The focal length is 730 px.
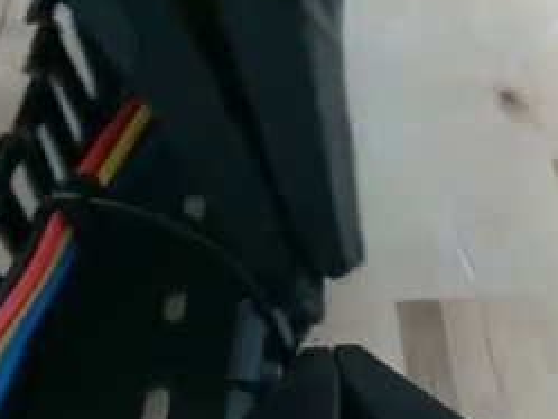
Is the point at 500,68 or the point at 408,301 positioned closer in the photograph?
the point at 408,301

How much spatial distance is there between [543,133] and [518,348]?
5.9 cm

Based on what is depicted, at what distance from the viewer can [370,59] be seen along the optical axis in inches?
7.49

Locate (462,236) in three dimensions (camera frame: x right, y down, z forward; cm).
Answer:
(4.0, 0.6, 15.8)

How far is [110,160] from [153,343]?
35mm

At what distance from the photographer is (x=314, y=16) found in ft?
0.32

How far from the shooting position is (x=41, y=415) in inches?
4.87

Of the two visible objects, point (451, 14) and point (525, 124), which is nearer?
point (525, 124)

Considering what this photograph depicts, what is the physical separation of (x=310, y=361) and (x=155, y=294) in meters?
0.05

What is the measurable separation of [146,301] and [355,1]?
0.363ft

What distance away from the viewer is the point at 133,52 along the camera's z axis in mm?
97

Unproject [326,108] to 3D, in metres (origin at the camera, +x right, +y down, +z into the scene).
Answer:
(0.006, -0.014, 0.101)

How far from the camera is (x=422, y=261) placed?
15.4 cm

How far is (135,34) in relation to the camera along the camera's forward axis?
97mm

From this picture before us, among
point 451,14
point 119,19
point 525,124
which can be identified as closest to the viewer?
point 119,19

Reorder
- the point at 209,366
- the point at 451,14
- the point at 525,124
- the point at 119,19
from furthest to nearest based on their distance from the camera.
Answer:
the point at 451,14 > the point at 525,124 > the point at 209,366 > the point at 119,19

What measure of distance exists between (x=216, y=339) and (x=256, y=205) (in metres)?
0.04

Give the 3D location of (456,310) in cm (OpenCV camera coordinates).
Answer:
(3.6, 2.0, 14.6)

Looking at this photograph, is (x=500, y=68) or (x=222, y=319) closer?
(x=222, y=319)

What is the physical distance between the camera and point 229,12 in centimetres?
9.6

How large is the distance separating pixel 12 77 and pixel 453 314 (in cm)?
12.5

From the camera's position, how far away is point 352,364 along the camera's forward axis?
0.10m

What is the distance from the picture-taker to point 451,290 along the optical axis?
149mm
